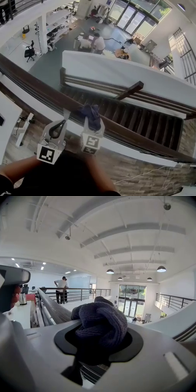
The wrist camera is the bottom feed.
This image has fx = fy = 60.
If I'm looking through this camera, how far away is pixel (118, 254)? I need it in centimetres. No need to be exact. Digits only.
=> 256
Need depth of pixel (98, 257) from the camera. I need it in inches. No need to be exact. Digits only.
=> 127
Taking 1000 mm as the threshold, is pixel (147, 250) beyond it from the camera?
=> yes
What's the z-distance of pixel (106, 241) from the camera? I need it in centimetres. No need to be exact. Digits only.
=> 199
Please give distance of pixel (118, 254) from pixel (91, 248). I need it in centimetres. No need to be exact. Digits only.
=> 144
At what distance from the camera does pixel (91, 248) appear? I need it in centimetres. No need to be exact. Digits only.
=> 255
